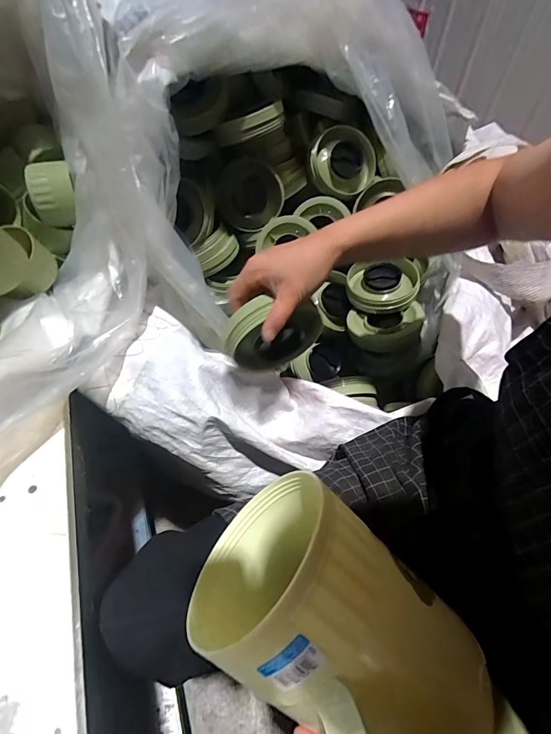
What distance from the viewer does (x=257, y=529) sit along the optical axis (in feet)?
1.097

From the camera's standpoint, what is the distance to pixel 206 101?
58.4cm

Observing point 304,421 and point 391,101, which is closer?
point 304,421

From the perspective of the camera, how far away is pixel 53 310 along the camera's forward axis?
1.797 feet

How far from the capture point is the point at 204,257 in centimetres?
73.9

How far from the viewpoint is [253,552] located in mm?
330

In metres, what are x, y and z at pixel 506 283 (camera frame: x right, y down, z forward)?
(0.409, -0.147, 0.654)

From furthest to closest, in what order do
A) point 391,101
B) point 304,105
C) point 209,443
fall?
point 304,105, point 391,101, point 209,443

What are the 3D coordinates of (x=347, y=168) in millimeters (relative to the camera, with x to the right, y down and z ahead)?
(143, -395, 733)

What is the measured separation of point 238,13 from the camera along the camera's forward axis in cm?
51.1

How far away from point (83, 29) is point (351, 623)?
67.6 cm

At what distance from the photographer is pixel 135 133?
1.692ft

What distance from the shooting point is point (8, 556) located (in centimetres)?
39.0

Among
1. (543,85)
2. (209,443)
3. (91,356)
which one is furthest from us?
(543,85)

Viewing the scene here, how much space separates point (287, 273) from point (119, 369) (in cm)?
29.4

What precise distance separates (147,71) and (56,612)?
2.087ft

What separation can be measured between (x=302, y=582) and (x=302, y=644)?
32 mm

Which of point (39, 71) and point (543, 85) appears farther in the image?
point (543, 85)

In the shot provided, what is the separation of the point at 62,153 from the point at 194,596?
2.225 feet

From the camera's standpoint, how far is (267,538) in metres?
0.335

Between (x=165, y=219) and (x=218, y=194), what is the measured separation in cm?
22.5

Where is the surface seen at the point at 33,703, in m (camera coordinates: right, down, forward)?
(-0.208, 0.289, 0.317)

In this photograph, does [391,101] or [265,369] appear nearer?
[265,369]
